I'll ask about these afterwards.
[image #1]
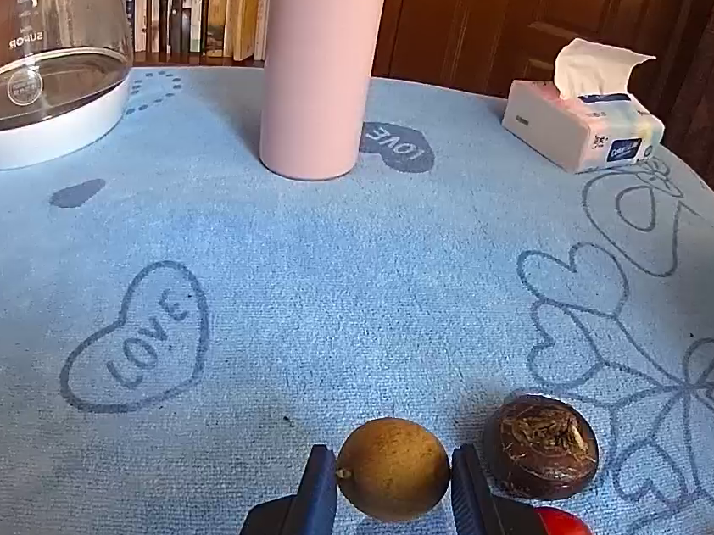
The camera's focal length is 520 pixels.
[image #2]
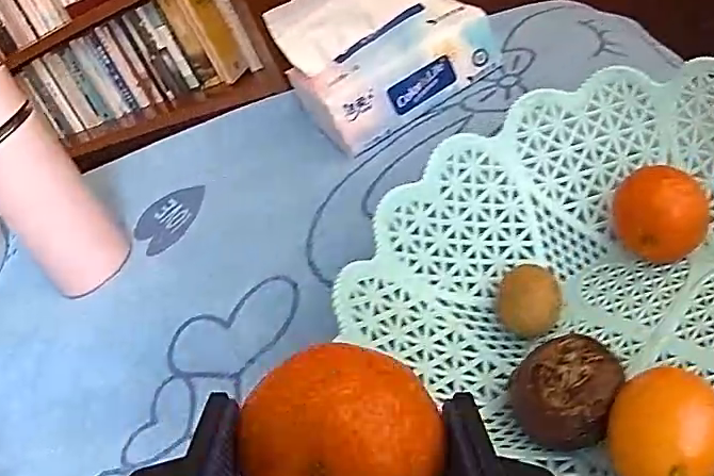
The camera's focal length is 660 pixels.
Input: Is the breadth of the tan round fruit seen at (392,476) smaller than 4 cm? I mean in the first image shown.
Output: yes
